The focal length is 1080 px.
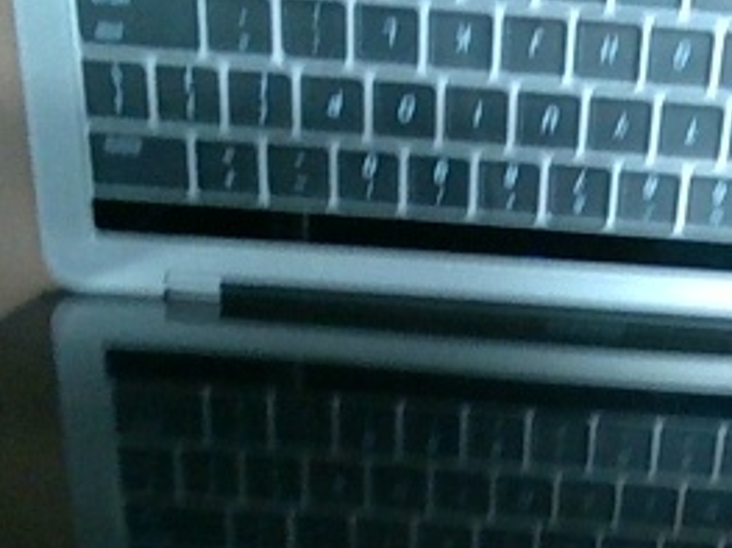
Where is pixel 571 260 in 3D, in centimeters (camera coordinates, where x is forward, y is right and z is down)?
(29.6, 5.7, -0.4)

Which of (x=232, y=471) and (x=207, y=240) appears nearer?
(x=232, y=471)

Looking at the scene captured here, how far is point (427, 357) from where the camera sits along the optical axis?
28.0 cm

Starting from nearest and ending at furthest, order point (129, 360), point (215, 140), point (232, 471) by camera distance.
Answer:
point (232, 471) < point (129, 360) < point (215, 140)

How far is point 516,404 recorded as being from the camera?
249 millimetres

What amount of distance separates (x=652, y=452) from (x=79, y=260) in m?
0.174

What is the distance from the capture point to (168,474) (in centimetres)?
21.5

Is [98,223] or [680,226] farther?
[98,223]

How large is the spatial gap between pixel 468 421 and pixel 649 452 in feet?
0.135

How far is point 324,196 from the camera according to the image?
0.303 metres

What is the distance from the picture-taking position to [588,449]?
8.86 inches

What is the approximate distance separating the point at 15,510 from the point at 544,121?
162mm

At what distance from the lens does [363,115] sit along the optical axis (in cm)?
29.6

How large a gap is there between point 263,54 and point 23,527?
147 millimetres

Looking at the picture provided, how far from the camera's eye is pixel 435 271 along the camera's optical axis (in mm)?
304

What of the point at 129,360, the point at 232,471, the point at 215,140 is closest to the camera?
the point at 232,471

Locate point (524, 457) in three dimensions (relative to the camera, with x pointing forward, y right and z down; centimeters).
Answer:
(22.2, 3.3, 3.8)

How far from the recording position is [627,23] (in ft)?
0.912

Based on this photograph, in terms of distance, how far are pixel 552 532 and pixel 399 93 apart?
140 millimetres

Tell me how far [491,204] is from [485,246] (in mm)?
12

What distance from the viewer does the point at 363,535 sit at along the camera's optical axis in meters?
0.191

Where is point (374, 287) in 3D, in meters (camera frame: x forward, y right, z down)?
(0.308, 0.003, 0.004)
